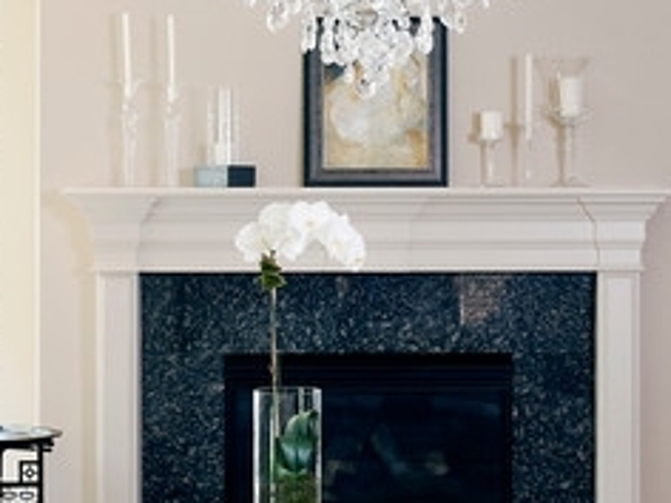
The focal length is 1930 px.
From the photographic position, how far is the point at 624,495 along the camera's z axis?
663cm

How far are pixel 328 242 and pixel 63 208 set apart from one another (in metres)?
2.14

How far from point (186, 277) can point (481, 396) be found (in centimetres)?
111

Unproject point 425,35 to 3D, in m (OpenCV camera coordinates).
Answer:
(0.19, -0.45, 4.00)

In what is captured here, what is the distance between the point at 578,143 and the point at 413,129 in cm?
58

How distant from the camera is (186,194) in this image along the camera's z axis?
656 centimetres

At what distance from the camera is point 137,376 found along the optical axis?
670 cm

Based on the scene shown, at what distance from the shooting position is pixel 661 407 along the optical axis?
674 centimetres

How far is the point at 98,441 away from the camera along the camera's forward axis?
22.0 feet

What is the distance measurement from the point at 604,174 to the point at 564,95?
1.14ft

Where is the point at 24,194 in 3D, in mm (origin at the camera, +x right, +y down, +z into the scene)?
(-1189, -217, 7403)

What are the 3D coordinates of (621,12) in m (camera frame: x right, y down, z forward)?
(1.00, -0.83, 6.70)

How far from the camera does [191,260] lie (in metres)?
6.67

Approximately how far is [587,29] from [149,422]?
2.05m

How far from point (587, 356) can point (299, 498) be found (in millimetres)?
2137

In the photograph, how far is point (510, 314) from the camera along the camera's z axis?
668 cm

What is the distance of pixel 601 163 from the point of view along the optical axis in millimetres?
6722

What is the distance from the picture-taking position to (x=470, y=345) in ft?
21.9
